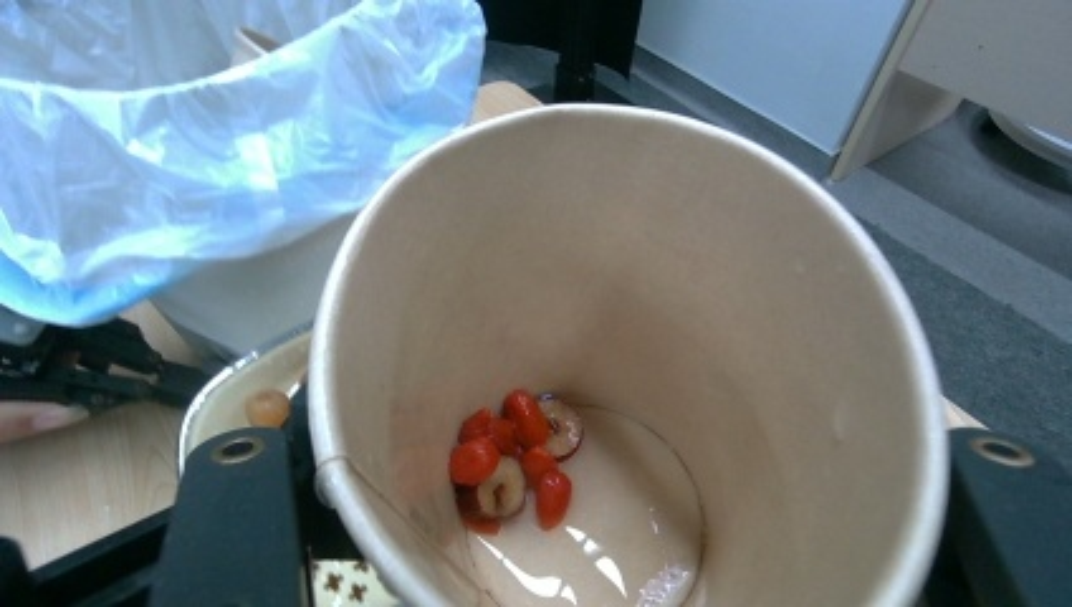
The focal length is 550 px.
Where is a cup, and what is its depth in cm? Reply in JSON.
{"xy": [709, 254], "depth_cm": 10.9}
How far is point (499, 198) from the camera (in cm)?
10.4
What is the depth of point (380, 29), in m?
0.249
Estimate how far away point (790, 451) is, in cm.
9.5
